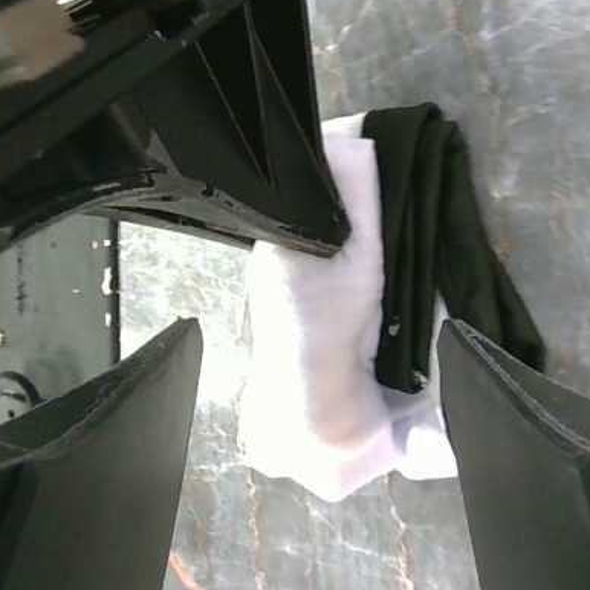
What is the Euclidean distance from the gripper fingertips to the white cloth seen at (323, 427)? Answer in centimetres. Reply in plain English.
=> Right now, the white cloth seen at (323, 427) is 3.8 centimetres from the gripper tips.
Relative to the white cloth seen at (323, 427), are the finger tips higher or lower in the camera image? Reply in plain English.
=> The finger tips are higher in the camera image.
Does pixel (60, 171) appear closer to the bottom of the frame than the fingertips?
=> No.
